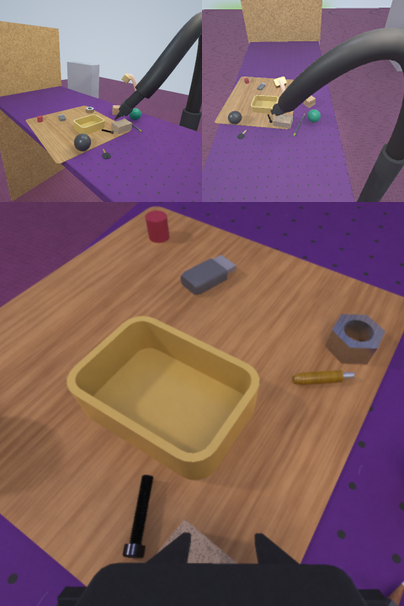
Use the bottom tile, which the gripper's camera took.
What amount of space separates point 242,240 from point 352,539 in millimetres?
326

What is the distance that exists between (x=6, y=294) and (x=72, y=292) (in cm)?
170.6

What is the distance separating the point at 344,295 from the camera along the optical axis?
305 millimetres

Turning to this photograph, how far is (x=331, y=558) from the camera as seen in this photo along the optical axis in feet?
0.607

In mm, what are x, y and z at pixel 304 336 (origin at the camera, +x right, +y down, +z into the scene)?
(93, -61, 278)

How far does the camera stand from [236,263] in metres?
0.336

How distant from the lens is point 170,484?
212mm

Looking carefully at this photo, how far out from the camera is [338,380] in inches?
9.59

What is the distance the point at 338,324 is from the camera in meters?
0.256

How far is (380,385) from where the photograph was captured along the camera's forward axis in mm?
250

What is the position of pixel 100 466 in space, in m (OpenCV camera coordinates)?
(-0.069, 0.043, 0.221)

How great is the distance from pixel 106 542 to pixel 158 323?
15.6cm

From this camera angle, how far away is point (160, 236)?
0.353 meters

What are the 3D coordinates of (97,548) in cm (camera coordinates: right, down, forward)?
(-6.3, 8.7, 19.4)

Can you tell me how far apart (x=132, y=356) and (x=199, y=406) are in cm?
7.5

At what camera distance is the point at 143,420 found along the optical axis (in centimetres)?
23.5

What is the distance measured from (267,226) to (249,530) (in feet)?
1.154
